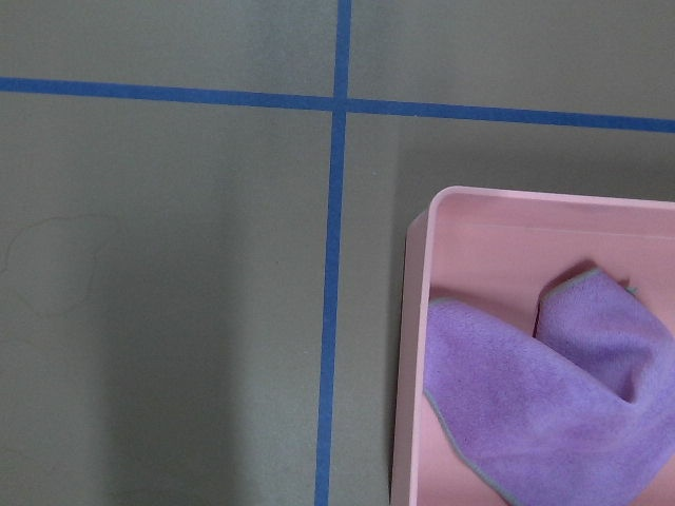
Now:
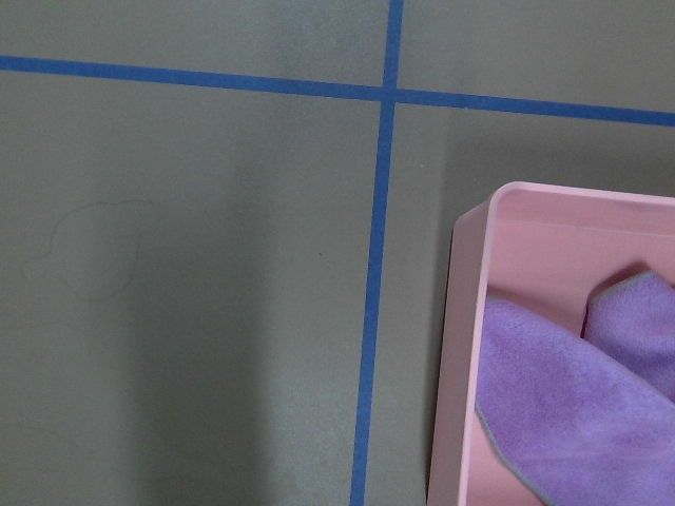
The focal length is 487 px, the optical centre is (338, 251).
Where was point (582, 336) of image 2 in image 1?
[534, 334]
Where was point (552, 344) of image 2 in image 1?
[502, 342]
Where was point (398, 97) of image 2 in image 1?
[348, 107]
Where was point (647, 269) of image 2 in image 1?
[594, 266]
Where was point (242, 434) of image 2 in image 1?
[204, 444]
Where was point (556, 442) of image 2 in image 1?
[511, 438]
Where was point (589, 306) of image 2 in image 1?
[540, 304]
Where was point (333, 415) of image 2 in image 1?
[295, 421]
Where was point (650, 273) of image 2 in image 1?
[596, 271]
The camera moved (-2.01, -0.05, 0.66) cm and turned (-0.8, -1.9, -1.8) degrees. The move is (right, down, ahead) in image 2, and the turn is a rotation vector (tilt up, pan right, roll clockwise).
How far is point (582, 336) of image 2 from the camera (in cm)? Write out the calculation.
Match in image 1: (534, 334)
Lens distortion: small
Corrected for the turn = (534, 334) rotated by (0.8, 1.9, 1.8) degrees = (550, 335)
Disparity in x = 550 − 582 = -32 px
Pixels from centre = 550 − 338 = 212 px
Depth = (focal length × move right − pixels from centre × move ahead) / disparity = (487 × (-2.01) − 212 × 0.66) / (-32) = (-978.87 − 139.92) / (-32) = -1118.79 / (-32) = 35.0 cm
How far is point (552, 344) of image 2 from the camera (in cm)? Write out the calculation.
Match in image 1: (502, 342)
Lens distortion: small
Corrected for the turn = (502, 342) rotated by (0.8, 1.9, 1.8) degrees = (517, 341)
Disparity in x = 517 − 552 = -35 px
Pixels from centre = 517 − 338 = 179 px
Depth = (focal length × move right − pixels from centre × move ahead) / disparity = (487 × (-2.01) − 179 × 0.66) / (-35) = (-978.87 − 118.14) / (-35) = -1097.01 / (-35) = 31.3 cm
